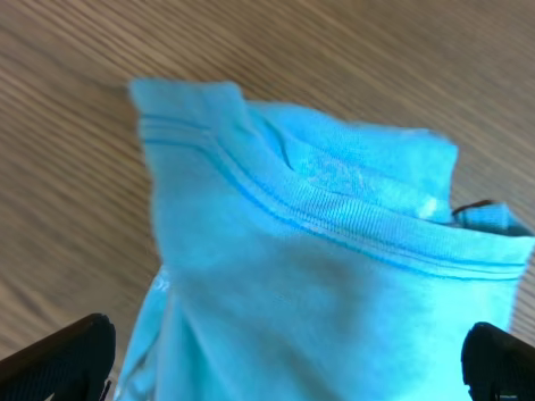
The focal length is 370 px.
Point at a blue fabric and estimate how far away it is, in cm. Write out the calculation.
Location: (327, 284)
Edges: (158, 245), (525, 263)
Apparent span = √((525 - 158)² + (263 - 245)²) = 367 px
Actual span ≈ 18.8 cm
Distance from the camera = focal length × actual span / apparent span = 370 × 18.8 / 367 = 19.0 cm
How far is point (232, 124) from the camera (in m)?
0.195
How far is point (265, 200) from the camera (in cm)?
19.0
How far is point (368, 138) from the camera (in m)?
0.197
